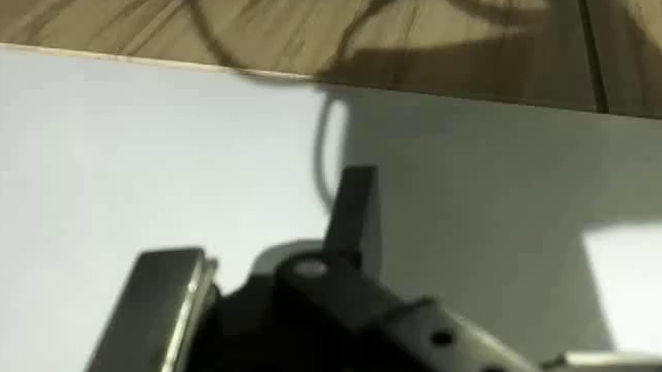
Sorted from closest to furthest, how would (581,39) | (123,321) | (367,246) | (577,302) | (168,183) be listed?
(123,321) → (367,246) → (577,302) → (168,183) → (581,39)

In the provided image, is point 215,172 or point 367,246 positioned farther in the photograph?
point 215,172

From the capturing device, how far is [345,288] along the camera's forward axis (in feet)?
0.363

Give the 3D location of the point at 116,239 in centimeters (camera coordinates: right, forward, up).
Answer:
(-13.2, 50.5, -3.2)

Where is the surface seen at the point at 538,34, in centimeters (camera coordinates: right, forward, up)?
(21.0, 73.4, 15.4)

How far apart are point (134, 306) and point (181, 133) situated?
0.501 m

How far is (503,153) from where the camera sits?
57.3 centimetres

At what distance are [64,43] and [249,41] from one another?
163mm

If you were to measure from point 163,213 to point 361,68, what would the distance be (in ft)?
0.782

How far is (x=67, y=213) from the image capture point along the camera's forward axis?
0.527m

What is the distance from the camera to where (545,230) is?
50.0cm

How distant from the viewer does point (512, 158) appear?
22.35 inches

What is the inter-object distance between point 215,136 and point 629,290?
0.324 metres

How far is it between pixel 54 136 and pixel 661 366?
22.31 inches

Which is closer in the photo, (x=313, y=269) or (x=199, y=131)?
(x=313, y=269)

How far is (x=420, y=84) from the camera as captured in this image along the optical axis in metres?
0.654

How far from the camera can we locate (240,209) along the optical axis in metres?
0.526

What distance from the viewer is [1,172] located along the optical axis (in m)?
0.566

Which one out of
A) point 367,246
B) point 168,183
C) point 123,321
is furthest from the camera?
point 168,183

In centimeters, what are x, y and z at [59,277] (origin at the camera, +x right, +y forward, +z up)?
(-15.6, 48.0, -5.2)

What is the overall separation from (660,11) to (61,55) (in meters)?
0.610

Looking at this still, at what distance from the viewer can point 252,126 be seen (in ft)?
1.986

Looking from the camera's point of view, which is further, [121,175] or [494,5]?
[494,5]
